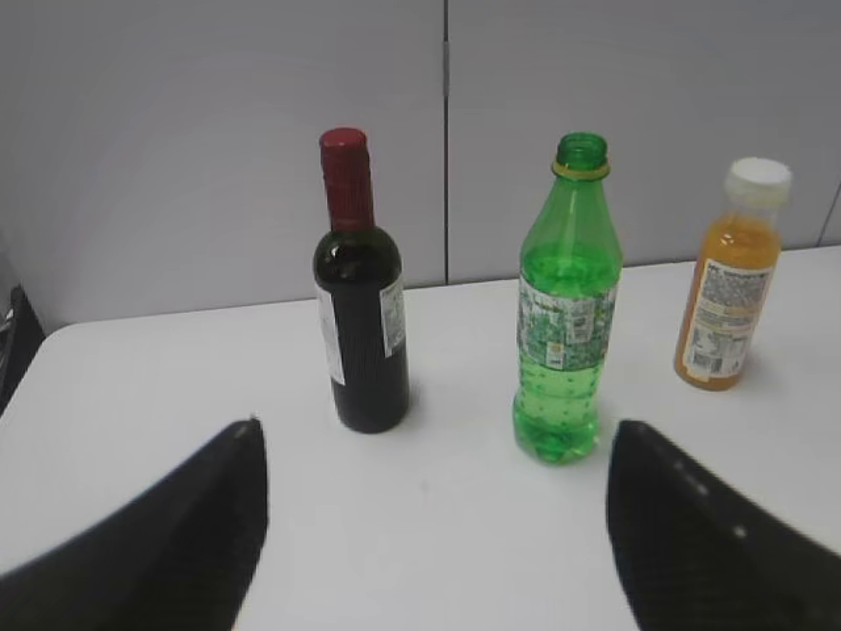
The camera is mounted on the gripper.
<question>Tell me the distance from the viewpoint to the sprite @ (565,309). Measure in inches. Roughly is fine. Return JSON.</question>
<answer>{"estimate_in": 14}</answer>
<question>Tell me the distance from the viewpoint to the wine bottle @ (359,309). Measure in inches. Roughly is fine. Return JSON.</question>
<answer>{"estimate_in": 16}</answer>
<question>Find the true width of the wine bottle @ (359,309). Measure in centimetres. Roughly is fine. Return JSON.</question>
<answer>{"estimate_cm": 6}</answer>
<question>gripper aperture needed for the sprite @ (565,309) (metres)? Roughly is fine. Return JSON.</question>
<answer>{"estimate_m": 0.06}</answer>
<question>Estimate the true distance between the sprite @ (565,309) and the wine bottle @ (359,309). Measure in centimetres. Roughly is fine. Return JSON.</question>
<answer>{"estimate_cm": 13}</answer>
